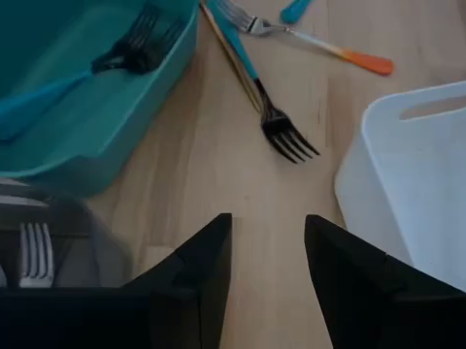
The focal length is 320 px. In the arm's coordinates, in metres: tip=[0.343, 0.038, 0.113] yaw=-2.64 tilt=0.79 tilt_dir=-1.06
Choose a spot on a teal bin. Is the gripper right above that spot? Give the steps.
Teal bin: pixel (84, 136)
Spot straight below the gripper: (261, 279)
Offset right in the picture ≈ -0.140 m
Offset up in the picture ≈ 0.108 m
Picture right, in the arm's axes = (cos(yaw), sin(yaw)) = (cos(-2.64), sin(-2.64)) = (-0.877, -0.481)
Picture up, in the arm's axes = (-sin(yaw), cos(yaw)) = (0.481, -0.877)
Move = offset right * picture right + offset up * picture up = -0.140 * (-0.877, -0.481) + 0.108 * (0.481, -0.877) = (0.175, -0.027) m
Target = tip + move = (0.343, 0.038) + (0.175, -0.027) = (0.518, 0.011) m
Distance to move = sqrt(0.175^2 + (-0.027)^2) = 0.177 m
Lined up (within 0.02 m)? 0.177 >= 0.02, so no
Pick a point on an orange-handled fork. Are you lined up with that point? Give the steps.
Orange-handled fork: pixel (250, 24)
Spot straight below the gripper: (261, 279)
Offset right in the picture ≈ -0.006 m
Offset up in the picture ≈ 0.232 m
Picture right, in the arm's axes = (cos(yaw), sin(yaw)) = (cos(-2.64), sin(-2.64)) = (-0.877, -0.481)
Picture up, in the arm's axes = (-sin(yaw), cos(yaw)) = (0.481, -0.877)
Move = offset right * picture right + offset up * picture up = -0.006 * (-0.877, -0.481) + 0.232 * (0.481, -0.877) = (0.117, -0.201) m
Target = tip + move = (0.343, 0.038) + (0.117, -0.201) = (0.460, -0.163) m
Distance to move = sqrt(0.117^2 + (-0.201)^2) = 0.233 m
Lined up (within 0.02 m)? 0.233 >= 0.02, so no
